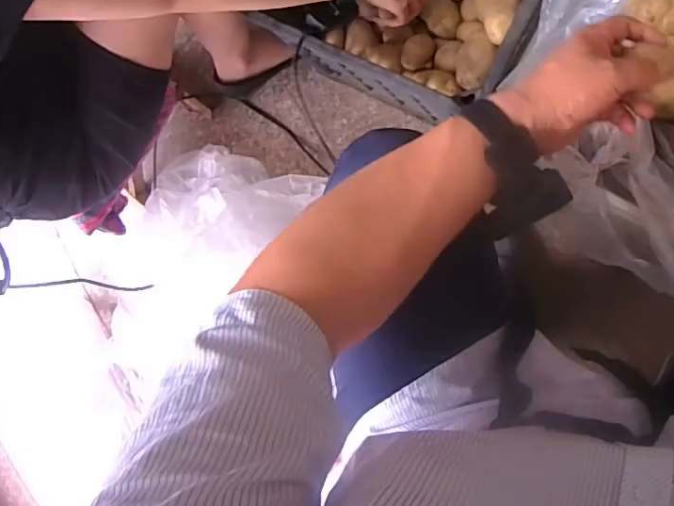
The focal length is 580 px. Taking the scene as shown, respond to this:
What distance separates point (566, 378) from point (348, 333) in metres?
0.213

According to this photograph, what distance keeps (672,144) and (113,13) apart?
62.2 centimetres

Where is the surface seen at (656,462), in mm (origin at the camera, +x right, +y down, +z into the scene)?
(176, 132, 290)

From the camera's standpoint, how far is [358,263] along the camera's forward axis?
366 mm

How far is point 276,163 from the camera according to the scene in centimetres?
98.5

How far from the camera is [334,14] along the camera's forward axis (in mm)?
660

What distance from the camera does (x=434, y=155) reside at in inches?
14.79

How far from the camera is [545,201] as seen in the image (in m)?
0.411

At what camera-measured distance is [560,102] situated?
36.6 cm

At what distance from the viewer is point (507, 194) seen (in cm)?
41.8

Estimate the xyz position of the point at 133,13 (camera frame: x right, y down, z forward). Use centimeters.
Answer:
(-22.9, -23.2, 54.8)

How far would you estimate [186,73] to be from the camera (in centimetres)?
100.4

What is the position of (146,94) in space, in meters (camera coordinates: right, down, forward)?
(-0.257, -0.189, 0.708)

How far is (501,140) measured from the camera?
39.9 cm
